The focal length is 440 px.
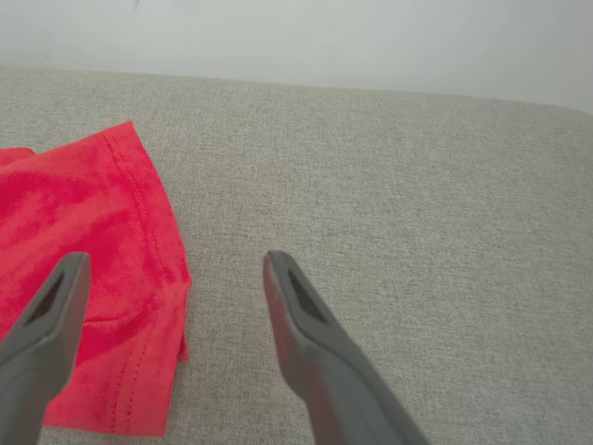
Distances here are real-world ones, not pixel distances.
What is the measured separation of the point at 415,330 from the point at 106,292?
131mm

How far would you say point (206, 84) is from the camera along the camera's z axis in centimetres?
32.2

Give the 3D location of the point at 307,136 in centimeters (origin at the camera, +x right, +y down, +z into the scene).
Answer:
(0.5, -5.3, 28.1)

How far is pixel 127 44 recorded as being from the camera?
17.34 inches

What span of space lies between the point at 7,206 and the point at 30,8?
36.1 cm

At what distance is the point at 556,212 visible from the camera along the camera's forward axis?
0.875 ft

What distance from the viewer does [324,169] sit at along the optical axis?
0.851ft

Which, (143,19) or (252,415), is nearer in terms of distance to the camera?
(252,415)

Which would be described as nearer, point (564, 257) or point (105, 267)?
point (105, 267)

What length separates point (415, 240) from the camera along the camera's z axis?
23.2 centimetres

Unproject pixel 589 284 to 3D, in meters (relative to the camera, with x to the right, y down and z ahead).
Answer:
(0.135, 0.030, 0.234)

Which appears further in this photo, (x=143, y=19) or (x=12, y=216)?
(x=143, y=19)

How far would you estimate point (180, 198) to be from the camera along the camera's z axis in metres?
0.22

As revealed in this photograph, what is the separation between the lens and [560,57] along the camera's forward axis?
0.47 meters

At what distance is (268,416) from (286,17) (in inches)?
15.11

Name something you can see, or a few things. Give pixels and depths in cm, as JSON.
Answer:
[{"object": "hem", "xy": [162, 303], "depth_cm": 16.0}]

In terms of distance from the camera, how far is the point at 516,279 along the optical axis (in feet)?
0.74

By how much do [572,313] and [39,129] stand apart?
303 mm
